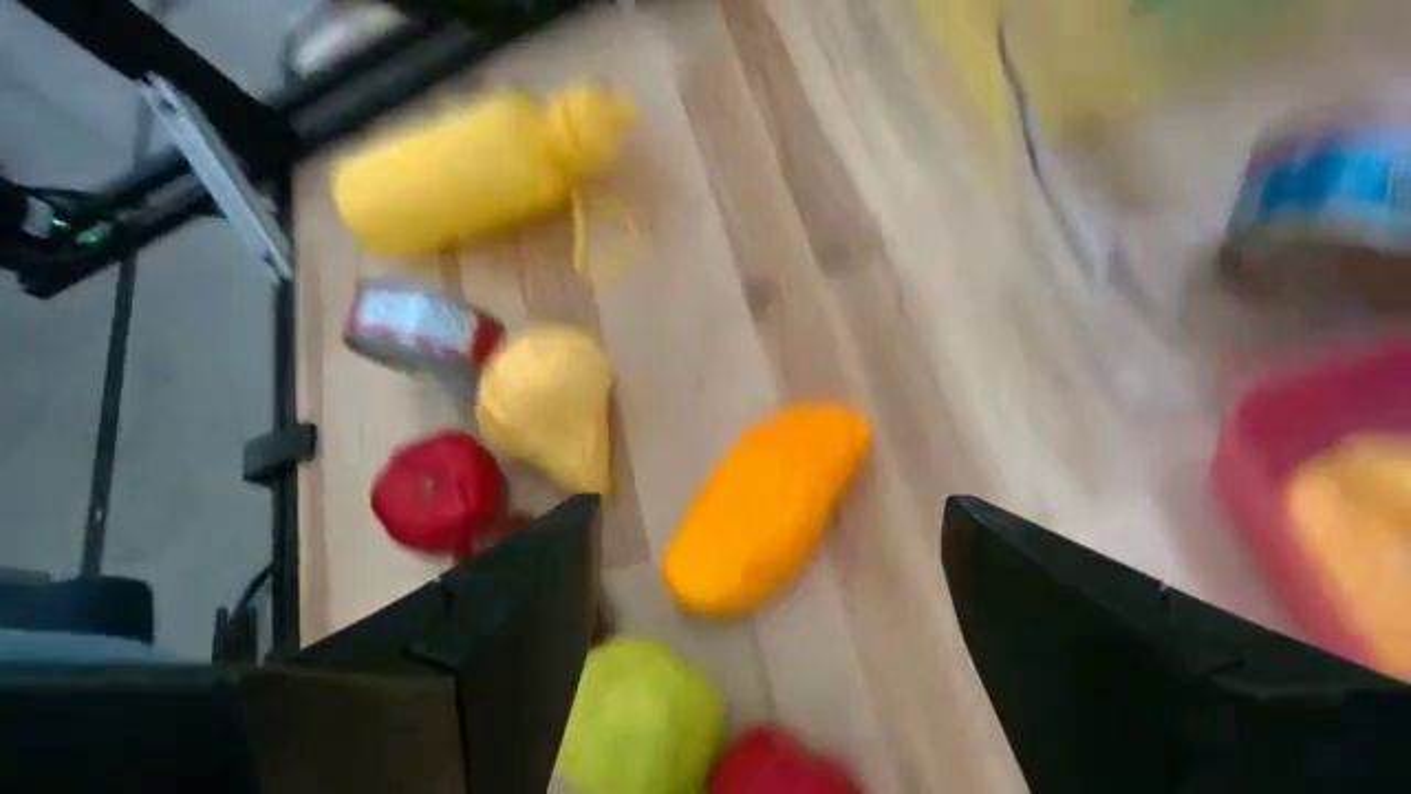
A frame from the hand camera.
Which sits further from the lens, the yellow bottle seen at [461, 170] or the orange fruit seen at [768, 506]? yellow bottle
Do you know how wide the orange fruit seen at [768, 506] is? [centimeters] 5.8
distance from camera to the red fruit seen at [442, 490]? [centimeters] 36.2
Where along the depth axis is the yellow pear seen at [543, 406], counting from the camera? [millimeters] 351
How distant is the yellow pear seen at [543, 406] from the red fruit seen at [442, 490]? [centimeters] 7.0
